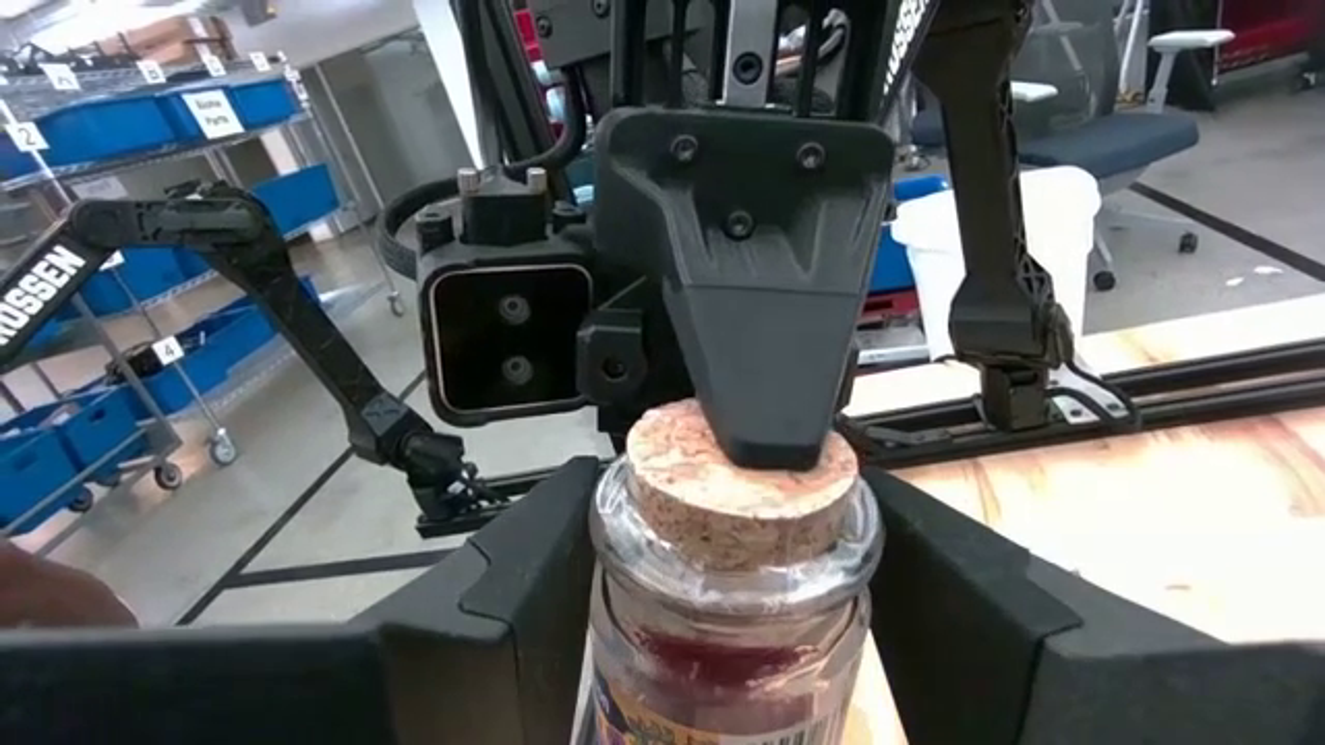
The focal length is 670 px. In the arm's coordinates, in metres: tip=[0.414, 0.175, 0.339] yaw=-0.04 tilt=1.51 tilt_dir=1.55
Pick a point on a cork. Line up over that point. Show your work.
Cork: pixel (692, 487)
Where the gripper would land: (730, 490)
Offset right in the image ≈ -0.002 m
Offset up in the image ≈ -0.023 m
Image right, in the arm's axes = (cos(yaw), sin(yaw)) = (cos(-0.04), sin(-0.04)) = (0.999, -0.040)
Image up, in the arm's axes = (-sin(yaw), cos(yaw)) = (0.040, 0.999)
Move = offset right × image right + offset up × image up = -0.002 × (0.999, -0.040) + (-0.023) × (0.040, 0.999) = (-0.003, -0.023) m
Target = tip + move = (0.414, 0.175) + (-0.003, -0.023) = (0.411, 0.152) m
Distance to move = √((-0.003)² + (-0.023)²) = 0.023 m
Already lined up (within 0.02 m)? 0.023 ≥ 0.02, so no
